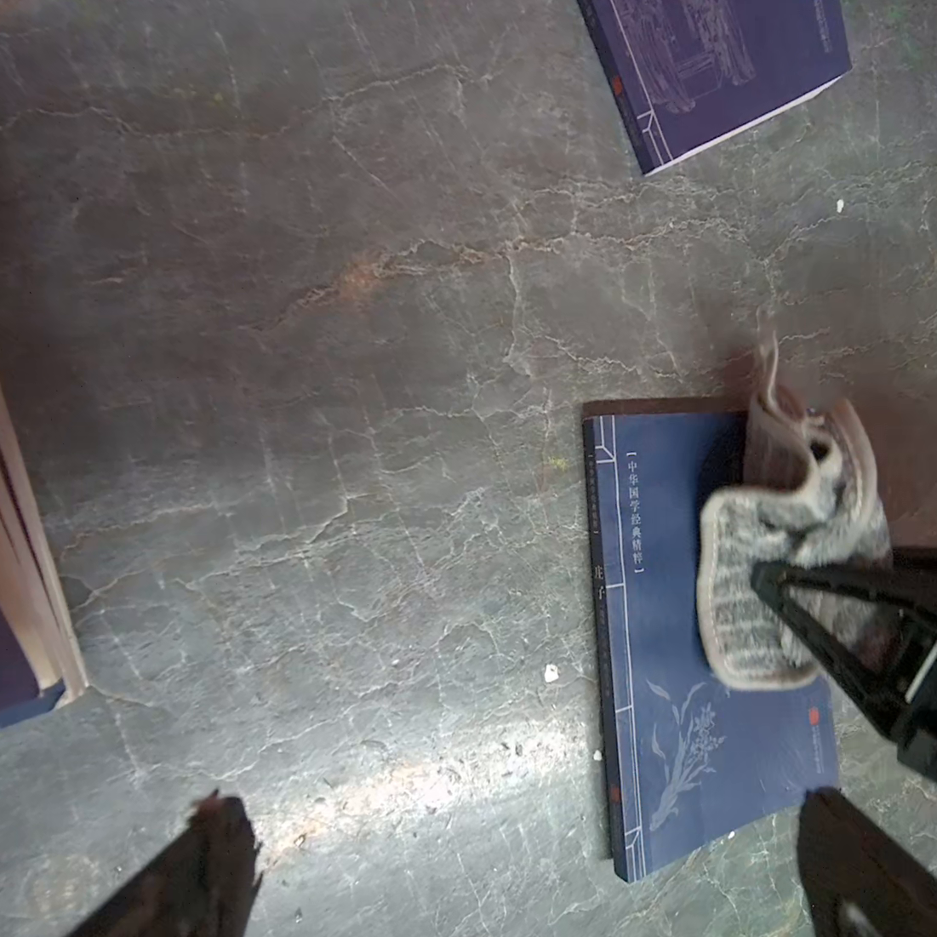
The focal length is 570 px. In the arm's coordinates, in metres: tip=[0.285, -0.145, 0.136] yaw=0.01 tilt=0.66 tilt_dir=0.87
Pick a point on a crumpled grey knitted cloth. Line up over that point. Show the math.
Crumpled grey knitted cloth: at (734, 617)
Spot straight below the gripper: (369, 650)
Error right in the picture: about 0.160 m
Error up in the picture: about 0.001 m
Picture right, in the arm's axes = (cos(yaw), sin(yaw)) = (cos(0.01), sin(0.01)) = (1.000, 0.010)
Picture up, in the arm's axes = (-sin(yaw), cos(yaw)) = (-0.010, 1.000)
Move = error right * picture right + error up * picture up = 0.160 * (1.000, 0.010) + 0.001 * (-0.010, 1.000) = (0.160, 0.003) m
Goal = tip + move = (0.285, -0.145) + (0.160, 0.003) = (0.445, -0.142) m
Length of the move = sqrt(0.160^2 + 0.003^2) = 0.160 m
Lined up to begin with (within 0.02 m)? 0.160 >= 0.02, so no
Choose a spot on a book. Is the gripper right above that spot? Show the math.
Book: at (689, 785)
Spot straight below the gripper: (369, 650)
Error right in the picture: about 0.142 m
Error up in the picture: about -0.070 m
Picture right, in the arm's axes = (cos(yaw), sin(yaw)) = (cos(0.01), sin(0.01)) = (1.000, 0.010)
Picture up, in the arm's axes = (-sin(yaw), cos(yaw)) = (-0.010, 1.000)
Move = error right * picture right + error up * picture up = 0.142 * (1.000, 0.010) + (-0.070) * (-0.010, 1.000) = (0.143, -0.069) m
Goal = tip + move = (0.285, -0.145) + (0.143, -0.069) = (0.428, -0.214) m
Length of the move = sqrt(0.143^2 + (-0.069)^2) = 0.159 m
Lined up (within 0.02 m)? 0.159 >= 0.02, so no
